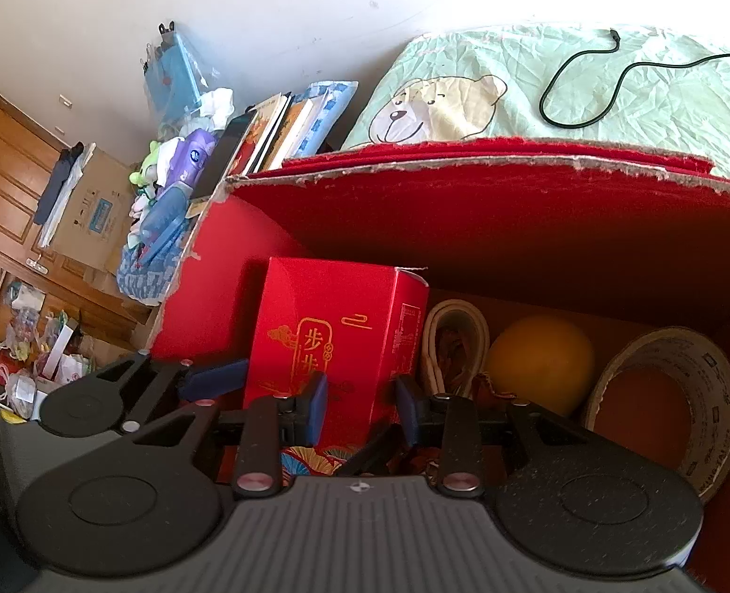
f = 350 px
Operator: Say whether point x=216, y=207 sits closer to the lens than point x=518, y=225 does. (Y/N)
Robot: N.
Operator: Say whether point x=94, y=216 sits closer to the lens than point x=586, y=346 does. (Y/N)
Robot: N.
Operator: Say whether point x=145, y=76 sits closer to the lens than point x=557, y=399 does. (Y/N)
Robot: N.
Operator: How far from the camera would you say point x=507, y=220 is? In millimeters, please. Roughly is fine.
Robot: 122mm.
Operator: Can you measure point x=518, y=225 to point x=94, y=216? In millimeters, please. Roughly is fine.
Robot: 1056mm.
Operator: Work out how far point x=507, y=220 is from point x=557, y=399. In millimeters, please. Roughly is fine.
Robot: 83mm.
